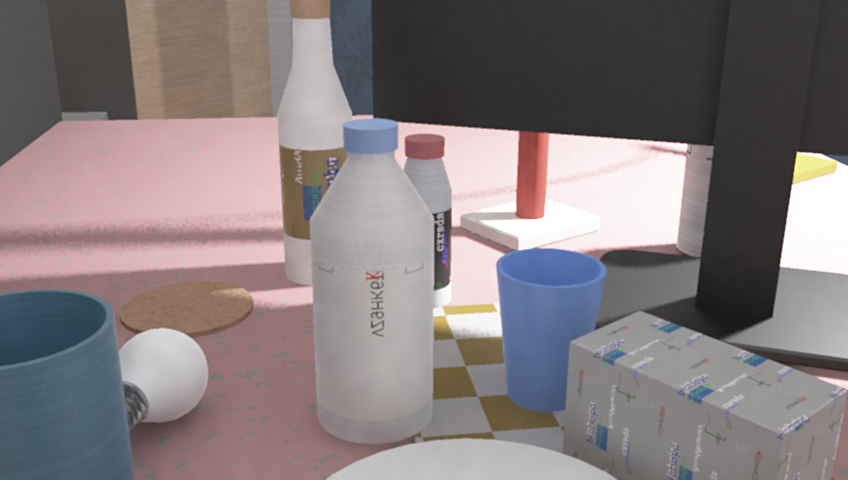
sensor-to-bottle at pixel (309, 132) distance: 69 cm
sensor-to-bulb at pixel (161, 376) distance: 50 cm
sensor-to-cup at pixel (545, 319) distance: 51 cm
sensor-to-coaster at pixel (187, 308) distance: 67 cm
